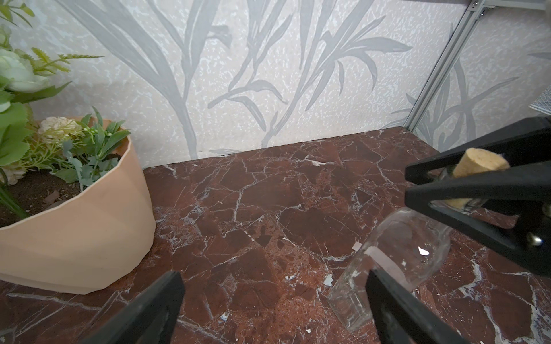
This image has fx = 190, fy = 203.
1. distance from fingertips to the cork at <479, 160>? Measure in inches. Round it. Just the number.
6
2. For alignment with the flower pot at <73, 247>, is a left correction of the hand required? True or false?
true
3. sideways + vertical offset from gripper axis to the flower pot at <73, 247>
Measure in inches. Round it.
9 to the left / 3 down
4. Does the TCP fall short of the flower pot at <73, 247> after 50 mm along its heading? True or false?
true
